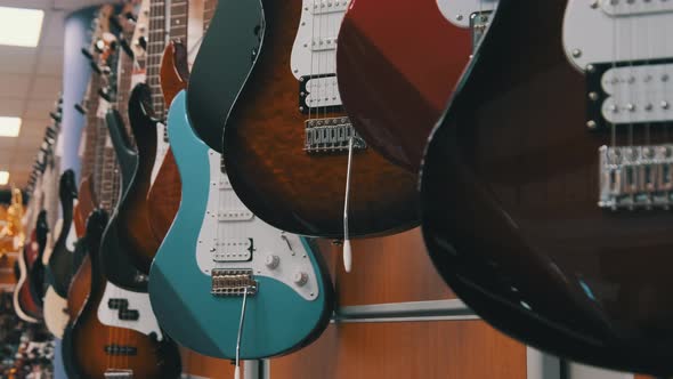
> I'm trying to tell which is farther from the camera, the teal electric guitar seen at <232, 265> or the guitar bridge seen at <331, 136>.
teal electric guitar
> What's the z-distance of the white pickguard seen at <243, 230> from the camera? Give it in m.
2.38
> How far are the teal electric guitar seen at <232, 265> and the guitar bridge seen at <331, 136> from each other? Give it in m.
0.47
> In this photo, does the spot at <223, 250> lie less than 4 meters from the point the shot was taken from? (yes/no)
Yes
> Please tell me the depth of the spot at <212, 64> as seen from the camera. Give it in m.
2.24
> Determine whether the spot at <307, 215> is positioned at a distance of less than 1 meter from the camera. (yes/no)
No
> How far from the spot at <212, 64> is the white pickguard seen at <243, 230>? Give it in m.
0.28
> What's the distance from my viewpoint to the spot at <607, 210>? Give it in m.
1.54
